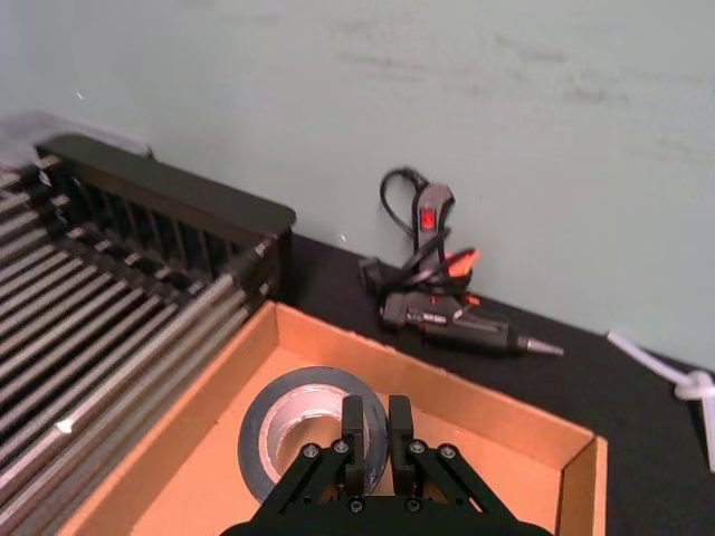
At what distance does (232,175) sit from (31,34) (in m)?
0.23

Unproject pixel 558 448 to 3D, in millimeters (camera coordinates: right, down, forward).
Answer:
(107, 94, 236)

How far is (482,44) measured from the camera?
246mm

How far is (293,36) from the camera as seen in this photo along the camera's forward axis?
0.29 meters

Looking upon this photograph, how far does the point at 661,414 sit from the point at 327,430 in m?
0.21

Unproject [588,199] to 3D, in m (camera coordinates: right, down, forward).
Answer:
(0.140, -0.046, 0.270)

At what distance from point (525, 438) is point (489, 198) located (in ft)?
0.50

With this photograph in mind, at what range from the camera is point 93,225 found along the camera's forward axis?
13.97 inches

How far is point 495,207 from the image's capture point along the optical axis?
301 millimetres

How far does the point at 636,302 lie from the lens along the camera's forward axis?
11.67 inches

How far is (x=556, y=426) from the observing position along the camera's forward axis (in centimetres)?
22.7

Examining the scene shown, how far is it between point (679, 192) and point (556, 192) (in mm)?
64

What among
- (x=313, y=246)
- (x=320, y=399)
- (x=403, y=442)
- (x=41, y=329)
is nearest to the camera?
(x=403, y=442)

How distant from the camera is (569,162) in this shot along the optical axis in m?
0.26

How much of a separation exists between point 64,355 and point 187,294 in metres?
0.08

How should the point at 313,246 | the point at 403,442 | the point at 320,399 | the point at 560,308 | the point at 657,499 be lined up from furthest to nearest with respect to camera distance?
the point at 313,246, the point at 560,308, the point at 657,499, the point at 320,399, the point at 403,442

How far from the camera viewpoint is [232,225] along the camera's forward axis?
0.26 m

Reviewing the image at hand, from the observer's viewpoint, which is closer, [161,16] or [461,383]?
[461,383]

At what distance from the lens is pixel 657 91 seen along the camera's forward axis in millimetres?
223

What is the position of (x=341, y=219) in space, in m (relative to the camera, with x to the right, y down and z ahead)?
(-0.016, -0.046, 0.370)

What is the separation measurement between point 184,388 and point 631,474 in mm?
252

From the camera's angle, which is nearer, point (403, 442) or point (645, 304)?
point (403, 442)
